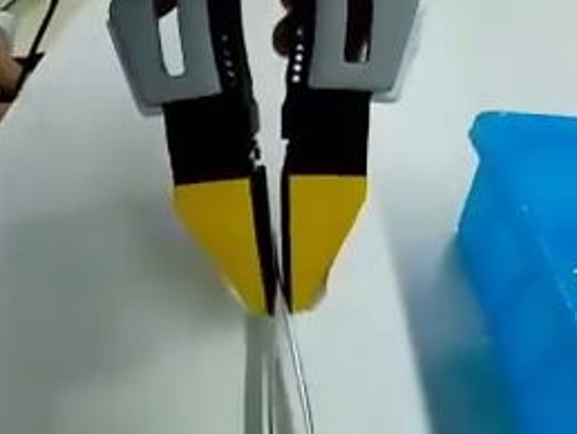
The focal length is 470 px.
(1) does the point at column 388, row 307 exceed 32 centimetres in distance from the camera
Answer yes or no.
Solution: No.
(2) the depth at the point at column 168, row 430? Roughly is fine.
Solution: Roughly 13 centimetres.
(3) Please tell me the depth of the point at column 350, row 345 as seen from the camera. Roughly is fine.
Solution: 15 centimetres, roughly.
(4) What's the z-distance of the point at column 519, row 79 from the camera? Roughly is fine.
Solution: The point at column 519, row 79 sits about 27 centimetres away.
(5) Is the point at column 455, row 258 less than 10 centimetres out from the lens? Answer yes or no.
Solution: No.
